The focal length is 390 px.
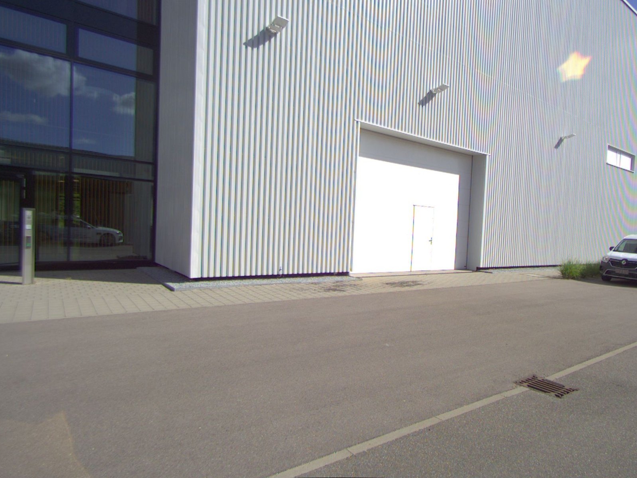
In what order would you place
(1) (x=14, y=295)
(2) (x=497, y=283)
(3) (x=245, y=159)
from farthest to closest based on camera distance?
1. (2) (x=497, y=283)
2. (3) (x=245, y=159)
3. (1) (x=14, y=295)

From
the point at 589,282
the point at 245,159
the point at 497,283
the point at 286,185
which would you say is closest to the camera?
the point at 245,159

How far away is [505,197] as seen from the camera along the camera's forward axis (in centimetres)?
1586

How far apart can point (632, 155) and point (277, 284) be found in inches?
1021

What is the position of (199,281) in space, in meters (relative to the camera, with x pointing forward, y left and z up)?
(8.91, 2.64, -0.91)

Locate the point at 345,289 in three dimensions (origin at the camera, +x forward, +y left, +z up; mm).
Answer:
(9114, -641, -1127)

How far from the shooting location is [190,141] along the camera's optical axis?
8794 millimetres

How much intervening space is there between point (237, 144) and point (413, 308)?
5476 mm

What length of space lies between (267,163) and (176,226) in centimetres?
267

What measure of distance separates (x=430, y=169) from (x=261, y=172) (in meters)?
7.13

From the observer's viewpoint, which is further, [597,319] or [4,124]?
[4,124]

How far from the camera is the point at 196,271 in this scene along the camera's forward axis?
905 cm

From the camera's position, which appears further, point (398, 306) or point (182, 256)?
point (182, 256)

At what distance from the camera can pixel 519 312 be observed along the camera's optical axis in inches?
296

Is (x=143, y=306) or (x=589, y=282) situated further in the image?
(x=589, y=282)

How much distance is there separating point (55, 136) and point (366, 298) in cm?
911

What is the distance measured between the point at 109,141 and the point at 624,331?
1287cm

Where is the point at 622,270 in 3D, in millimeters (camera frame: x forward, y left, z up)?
(13251, -10727, -1072)

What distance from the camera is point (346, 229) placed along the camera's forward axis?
11.4 metres

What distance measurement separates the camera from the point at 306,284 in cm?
939

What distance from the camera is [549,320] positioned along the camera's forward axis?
703 cm

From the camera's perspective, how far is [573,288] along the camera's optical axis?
11030 mm

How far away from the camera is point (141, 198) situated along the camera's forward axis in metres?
11.9
